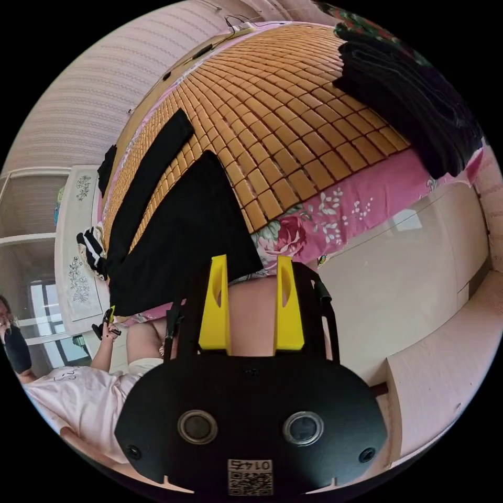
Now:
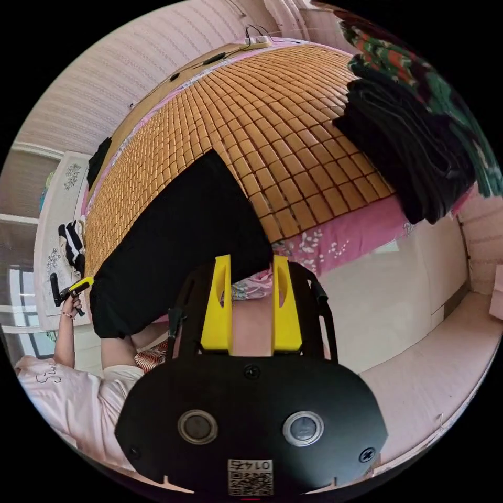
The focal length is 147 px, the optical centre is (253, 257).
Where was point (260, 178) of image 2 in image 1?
[268, 145]
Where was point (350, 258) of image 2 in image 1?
[376, 221]
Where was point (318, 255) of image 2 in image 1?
[341, 217]
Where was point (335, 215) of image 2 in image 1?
[353, 171]
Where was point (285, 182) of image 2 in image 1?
[295, 144]
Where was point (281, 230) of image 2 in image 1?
[296, 193]
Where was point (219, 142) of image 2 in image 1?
[221, 120]
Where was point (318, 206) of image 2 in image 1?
[334, 164]
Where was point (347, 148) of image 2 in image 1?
[352, 105]
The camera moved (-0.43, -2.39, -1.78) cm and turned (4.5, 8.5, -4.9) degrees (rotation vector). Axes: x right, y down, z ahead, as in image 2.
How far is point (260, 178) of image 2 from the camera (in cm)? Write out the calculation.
Same point in image 1: (268, 145)
Lens distortion: too large to triangulate
Estimated depth ≈ 20.6 cm
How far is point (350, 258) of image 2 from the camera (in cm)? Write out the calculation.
Same point in image 1: (376, 221)
Lens distortion: too large to triangulate
Estimated depth ≈ 19.3 cm
